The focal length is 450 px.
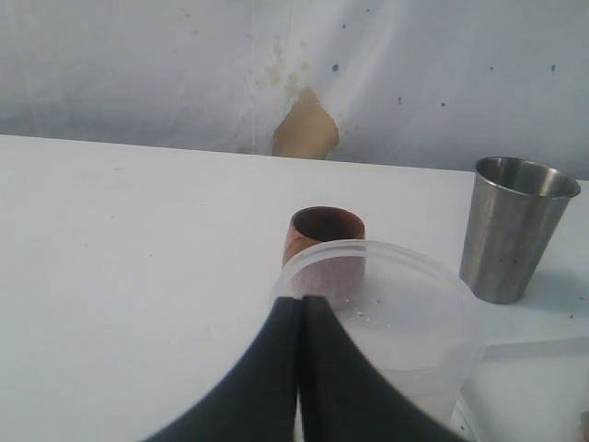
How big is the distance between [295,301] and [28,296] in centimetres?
39.0

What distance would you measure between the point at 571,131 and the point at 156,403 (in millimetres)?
751

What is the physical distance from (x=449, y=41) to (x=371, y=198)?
0.284 meters

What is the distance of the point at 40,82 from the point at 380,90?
573mm

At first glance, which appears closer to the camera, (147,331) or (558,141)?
(147,331)

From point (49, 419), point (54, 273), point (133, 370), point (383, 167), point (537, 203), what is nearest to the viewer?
point (49, 419)

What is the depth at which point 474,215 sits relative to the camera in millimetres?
436

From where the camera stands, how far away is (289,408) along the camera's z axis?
2.77 inches

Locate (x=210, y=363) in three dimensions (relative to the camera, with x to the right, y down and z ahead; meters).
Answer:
(-0.065, 0.128, 0.358)

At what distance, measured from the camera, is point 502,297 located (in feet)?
1.462

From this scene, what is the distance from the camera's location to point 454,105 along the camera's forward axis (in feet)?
2.454

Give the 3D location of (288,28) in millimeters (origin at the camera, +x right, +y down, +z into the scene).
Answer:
(-8, -271, 714)

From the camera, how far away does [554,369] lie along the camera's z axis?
37.1cm

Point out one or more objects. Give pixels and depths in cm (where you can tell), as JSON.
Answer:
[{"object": "steel tumbler", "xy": [511, 230], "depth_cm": 40.6}, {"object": "frosted plastic container", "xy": [396, 318]}, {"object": "brown wooden cup", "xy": [325, 236]}]

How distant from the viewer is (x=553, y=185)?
423mm

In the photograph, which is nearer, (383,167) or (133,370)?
(133,370)

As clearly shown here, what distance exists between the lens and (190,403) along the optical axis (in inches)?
12.79

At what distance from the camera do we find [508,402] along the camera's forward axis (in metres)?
0.339
